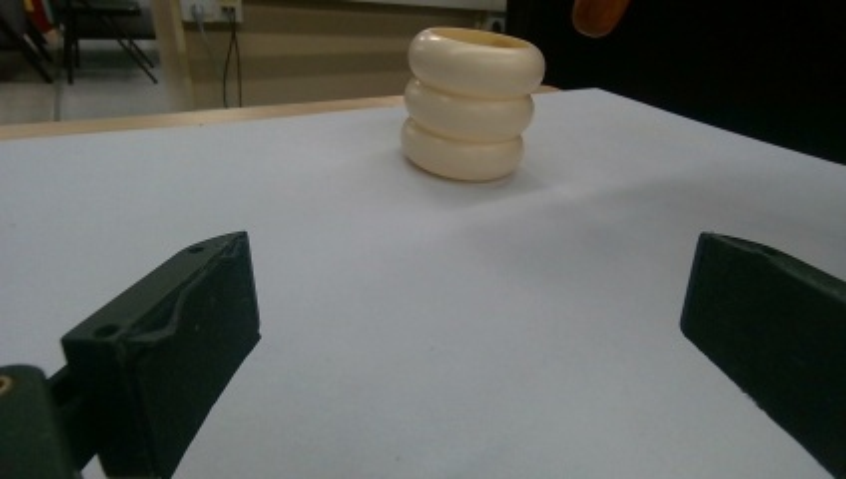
Side to side, the width of the cup is about 99 mm.
